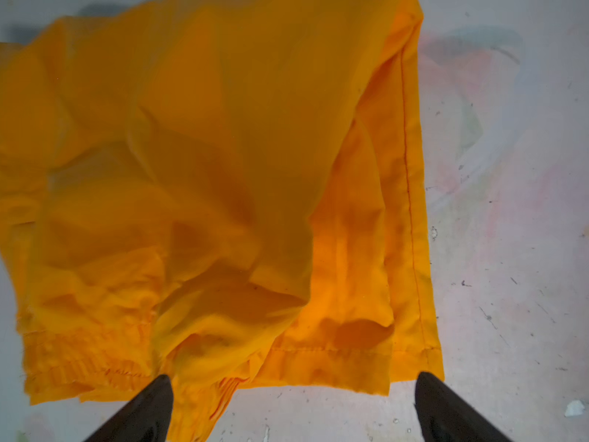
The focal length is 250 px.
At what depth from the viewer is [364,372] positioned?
156mm

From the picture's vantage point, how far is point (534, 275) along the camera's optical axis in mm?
156

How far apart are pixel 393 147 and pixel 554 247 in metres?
0.115

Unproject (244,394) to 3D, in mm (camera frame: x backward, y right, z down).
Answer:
(-192, -41, 132)

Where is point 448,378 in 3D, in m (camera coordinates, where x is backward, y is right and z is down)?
(-0.166, 0.107, 0.103)

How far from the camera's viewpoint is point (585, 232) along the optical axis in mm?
151

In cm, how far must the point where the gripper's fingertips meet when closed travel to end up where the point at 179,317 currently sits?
8.2

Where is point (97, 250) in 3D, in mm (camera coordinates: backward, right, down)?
(-163, -132, 18)

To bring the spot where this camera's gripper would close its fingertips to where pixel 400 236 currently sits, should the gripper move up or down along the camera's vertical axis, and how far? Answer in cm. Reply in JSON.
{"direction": "up", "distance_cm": 4.7}

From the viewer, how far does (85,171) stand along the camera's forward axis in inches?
6.51

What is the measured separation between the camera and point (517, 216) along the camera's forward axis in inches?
6.18

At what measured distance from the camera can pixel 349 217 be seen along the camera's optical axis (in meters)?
0.164

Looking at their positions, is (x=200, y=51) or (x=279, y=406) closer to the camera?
(x=200, y=51)

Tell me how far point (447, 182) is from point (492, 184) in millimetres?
26

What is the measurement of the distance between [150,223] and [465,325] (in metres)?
0.219

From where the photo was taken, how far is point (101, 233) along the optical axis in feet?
0.535

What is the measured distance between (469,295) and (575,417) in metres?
0.099

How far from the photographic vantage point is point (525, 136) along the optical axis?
15.6 cm

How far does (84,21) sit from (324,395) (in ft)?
1.030

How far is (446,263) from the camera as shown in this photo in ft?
0.539

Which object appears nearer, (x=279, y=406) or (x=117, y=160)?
(x=117, y=160)

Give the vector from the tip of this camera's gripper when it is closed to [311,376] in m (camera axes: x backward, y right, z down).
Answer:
(-0.078, 0.013, 0.046)

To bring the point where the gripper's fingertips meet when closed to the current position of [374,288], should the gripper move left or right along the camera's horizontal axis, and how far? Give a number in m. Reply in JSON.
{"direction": "right", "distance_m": 0.053}

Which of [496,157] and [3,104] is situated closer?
[496,157]

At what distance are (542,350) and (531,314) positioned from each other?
0.024 metres
